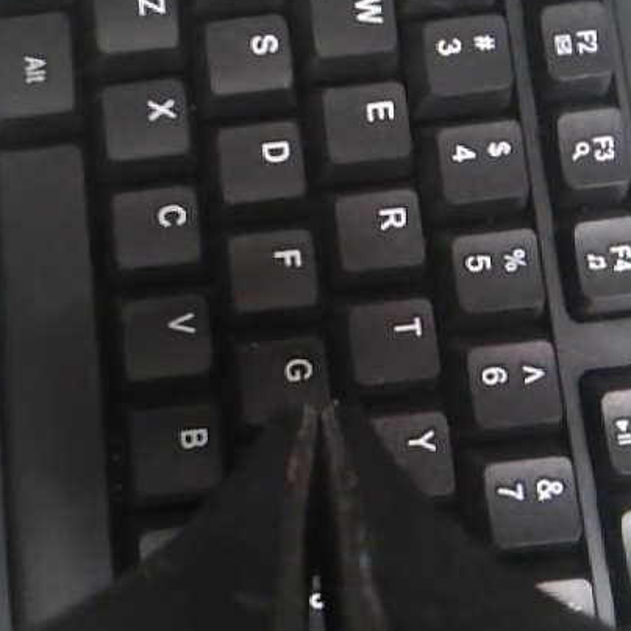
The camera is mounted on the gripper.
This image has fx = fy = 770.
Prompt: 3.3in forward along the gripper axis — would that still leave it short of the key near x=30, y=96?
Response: No.

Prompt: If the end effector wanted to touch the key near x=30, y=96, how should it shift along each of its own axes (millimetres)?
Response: Left: 49mm; up: 57mm; forward: 35mm.

